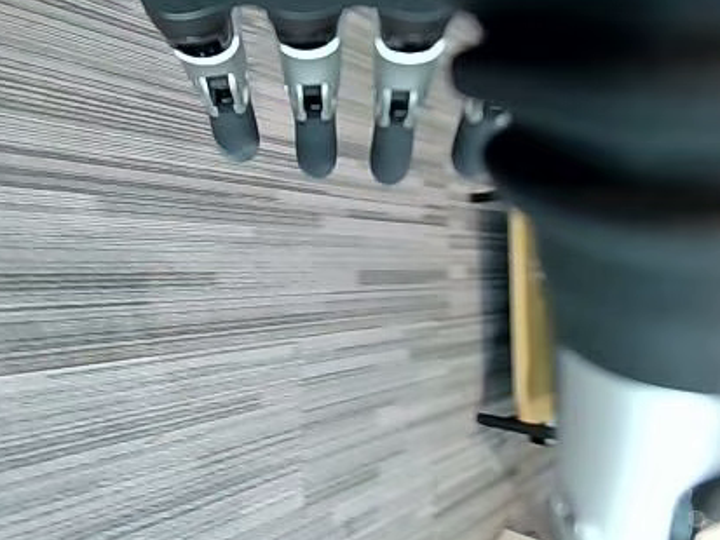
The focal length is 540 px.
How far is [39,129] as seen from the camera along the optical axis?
600 millimetres

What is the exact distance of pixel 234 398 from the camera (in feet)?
2.600

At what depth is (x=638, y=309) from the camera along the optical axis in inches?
2.59

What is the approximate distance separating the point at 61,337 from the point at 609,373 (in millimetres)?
662

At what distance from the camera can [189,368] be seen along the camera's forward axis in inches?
29.06

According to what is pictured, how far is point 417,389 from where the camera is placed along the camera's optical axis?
1.106m

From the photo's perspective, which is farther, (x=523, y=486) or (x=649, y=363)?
(x=523, y=486)

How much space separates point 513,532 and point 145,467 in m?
0.966

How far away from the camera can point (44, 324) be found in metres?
0.612

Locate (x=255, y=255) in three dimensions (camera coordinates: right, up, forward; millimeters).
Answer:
(-153, 22, 812)

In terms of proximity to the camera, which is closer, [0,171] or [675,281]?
[675,281]

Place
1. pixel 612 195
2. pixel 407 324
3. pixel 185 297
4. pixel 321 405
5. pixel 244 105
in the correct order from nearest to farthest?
1. pixel 612 195
2. pixel 244 105
3. pixel 185 297
4. pixel 321 405
5. pixel 407 324

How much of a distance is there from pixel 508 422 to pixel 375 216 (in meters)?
0.605

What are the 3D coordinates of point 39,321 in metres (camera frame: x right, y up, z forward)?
(-0.341, -0.055, 0.607)

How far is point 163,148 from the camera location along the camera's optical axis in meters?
0.703

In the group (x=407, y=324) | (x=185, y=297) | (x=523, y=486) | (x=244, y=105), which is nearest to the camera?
(x=244, y=105)

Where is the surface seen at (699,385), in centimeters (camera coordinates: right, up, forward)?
(4.4, -1.5, 6.8)

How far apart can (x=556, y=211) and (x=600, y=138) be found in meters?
0.013

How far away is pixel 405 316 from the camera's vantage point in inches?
42.25

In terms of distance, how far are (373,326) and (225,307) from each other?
318 mm

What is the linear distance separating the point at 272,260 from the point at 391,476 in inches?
19.68

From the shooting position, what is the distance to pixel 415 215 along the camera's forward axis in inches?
43.03

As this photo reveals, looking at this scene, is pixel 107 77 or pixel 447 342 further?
pixel 447 342
